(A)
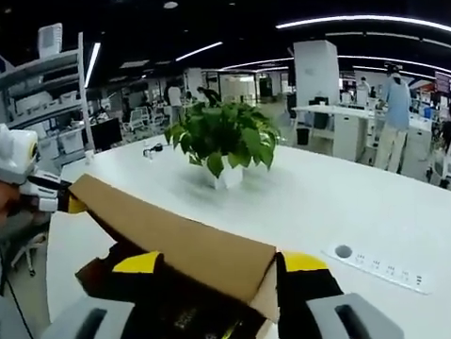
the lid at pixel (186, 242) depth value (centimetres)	11
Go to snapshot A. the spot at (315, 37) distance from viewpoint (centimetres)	402
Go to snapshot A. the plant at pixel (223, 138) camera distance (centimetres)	57
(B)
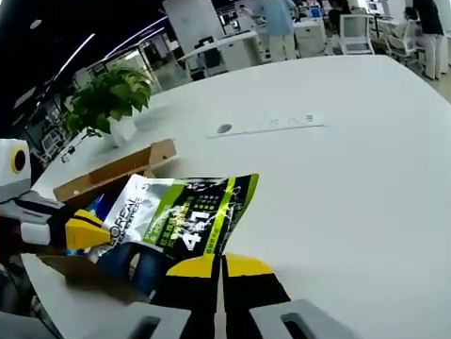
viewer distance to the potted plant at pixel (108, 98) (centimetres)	57
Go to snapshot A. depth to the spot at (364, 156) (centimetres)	268
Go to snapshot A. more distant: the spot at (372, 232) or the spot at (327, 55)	spot at (327, 55)
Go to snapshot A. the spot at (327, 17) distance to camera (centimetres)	250
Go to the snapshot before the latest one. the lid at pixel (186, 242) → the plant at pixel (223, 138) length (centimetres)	48
